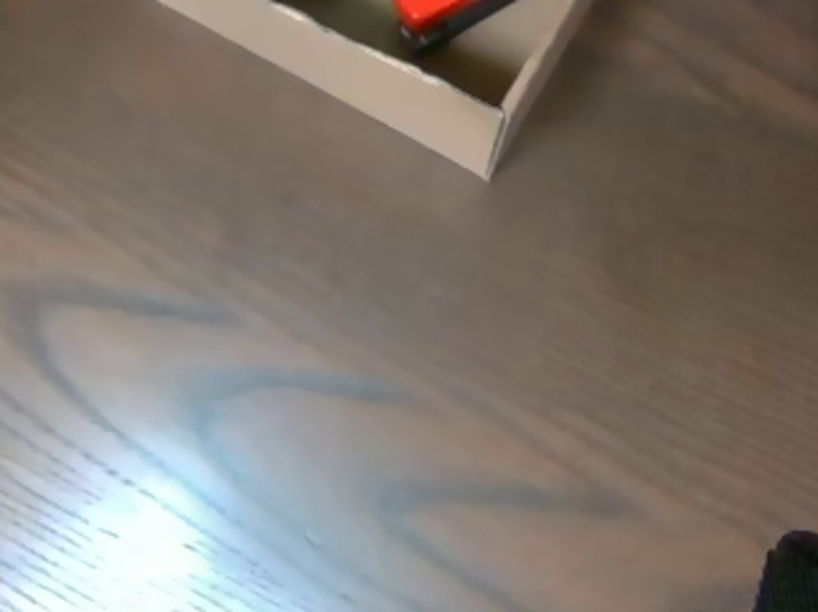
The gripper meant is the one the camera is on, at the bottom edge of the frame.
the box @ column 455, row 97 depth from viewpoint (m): 0.27
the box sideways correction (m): 0.03 to the right
